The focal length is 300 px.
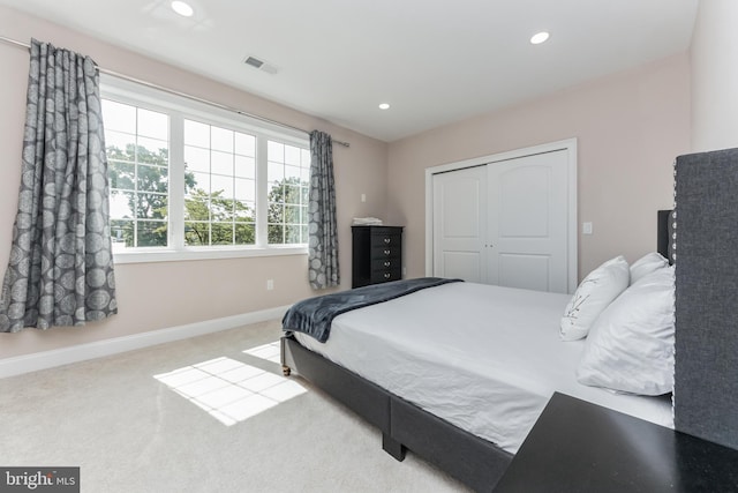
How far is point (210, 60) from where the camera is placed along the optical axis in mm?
2705

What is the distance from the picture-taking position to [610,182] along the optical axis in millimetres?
2943

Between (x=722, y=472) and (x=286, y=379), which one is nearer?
(x=722, y=472)

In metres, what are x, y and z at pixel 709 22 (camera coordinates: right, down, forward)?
(1.94, -1.27, 1.73)

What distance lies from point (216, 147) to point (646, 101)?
13.6 feet

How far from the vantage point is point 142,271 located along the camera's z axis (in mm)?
2682

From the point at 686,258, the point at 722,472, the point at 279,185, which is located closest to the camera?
the point at 722,472

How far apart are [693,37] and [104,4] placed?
4.26 meters

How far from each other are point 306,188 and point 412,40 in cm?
218

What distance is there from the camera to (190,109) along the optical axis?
293 cm

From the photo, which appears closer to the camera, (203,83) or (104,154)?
(104,154)

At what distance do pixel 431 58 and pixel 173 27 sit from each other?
205cm

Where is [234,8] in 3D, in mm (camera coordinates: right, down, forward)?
(-921, -1628, 2080)

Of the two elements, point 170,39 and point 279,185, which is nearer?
point 170,39

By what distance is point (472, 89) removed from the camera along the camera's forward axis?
319cm

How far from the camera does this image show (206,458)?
134cm

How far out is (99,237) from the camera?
236 centimetres

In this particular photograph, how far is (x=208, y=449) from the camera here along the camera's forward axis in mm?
1396

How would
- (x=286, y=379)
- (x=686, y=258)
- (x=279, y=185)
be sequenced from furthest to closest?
(x=279, y=185)
(x=286, y=379)
(x=686, y=258)

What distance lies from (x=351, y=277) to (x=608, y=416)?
380 centimetres

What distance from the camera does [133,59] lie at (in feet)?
8.55

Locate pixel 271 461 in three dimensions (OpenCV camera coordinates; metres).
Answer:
(-0.43, 0.94, 1.33)

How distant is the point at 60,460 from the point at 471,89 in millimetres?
3994
